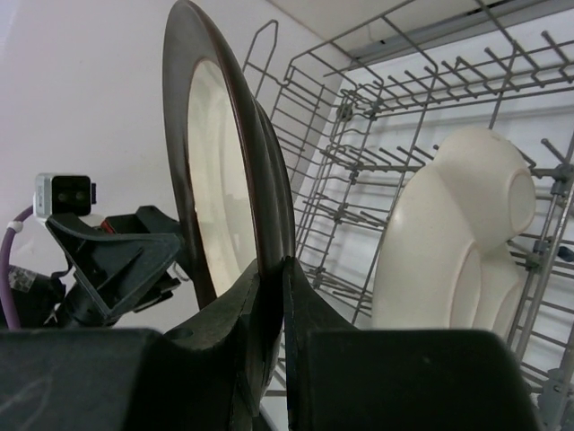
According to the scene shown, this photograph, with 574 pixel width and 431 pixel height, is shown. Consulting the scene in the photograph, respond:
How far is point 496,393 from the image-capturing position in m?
0.03

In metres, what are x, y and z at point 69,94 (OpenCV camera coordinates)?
(-0.373, -0.210, 0.597)

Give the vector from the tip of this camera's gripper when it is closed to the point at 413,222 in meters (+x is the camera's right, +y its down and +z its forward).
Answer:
(0.078, -0.017, 0.056)

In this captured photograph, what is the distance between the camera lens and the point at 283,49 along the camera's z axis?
0.74m

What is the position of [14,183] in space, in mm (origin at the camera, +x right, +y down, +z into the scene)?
(-458, -58, 586)

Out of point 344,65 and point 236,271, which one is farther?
point 344,65

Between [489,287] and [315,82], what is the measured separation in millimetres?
602

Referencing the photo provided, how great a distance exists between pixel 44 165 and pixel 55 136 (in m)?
0.05

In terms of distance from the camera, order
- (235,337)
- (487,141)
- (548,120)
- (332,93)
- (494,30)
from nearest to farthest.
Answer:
(235,337) < (487,141) < (548,120) < (494,30) < (332,93)

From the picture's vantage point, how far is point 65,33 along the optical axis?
57.8 centimetres

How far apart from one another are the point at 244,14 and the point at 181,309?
24.47 inches

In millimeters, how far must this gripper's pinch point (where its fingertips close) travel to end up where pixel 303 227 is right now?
532

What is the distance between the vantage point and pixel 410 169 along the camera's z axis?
50.1cm

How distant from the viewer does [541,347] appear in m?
0.33

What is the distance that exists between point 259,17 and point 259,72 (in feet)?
0.35

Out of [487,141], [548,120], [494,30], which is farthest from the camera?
[494,30]

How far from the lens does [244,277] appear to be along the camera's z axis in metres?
0.12

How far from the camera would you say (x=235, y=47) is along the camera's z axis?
27.57 inches

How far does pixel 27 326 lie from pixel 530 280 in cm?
46.8

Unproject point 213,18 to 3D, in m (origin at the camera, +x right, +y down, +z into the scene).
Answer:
(-0.143, -0.382, 0.672)

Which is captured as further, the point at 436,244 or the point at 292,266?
the point at 436,244

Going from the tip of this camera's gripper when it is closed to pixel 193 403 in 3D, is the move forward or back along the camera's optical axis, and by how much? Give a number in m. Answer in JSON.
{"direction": "back", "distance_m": 0.107}

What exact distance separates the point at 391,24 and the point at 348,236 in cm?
31.7

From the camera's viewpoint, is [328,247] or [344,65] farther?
[344,65]

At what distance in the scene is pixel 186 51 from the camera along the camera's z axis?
20.2 centimetres

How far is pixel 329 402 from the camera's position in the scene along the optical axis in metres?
0.03

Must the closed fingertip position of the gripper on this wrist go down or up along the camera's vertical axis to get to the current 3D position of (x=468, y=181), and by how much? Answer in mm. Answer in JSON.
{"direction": "up", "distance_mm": 43}
